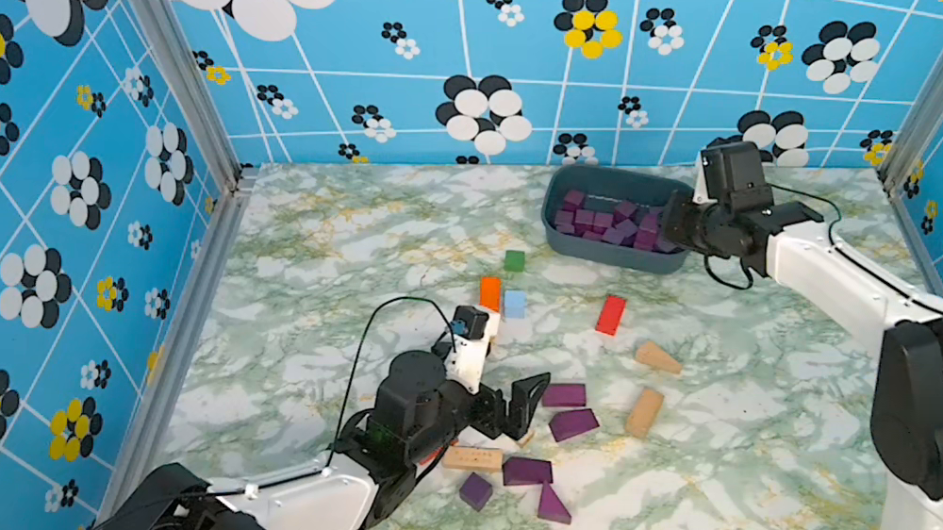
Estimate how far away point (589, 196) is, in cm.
118.9
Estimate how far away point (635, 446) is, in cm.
91.6
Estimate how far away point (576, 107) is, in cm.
117.1
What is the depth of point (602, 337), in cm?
101.8
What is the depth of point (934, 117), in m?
1.135
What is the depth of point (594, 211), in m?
1.137
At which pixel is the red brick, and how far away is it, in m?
(612, 307), 1.049 m
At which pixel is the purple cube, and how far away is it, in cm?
(476, 492), 86.3 cm
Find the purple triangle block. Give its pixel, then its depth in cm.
(552, 507), 84.5 cm
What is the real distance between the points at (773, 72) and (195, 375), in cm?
99.4
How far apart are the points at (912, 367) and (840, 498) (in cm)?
44.4
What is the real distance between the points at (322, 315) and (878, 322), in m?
0.764
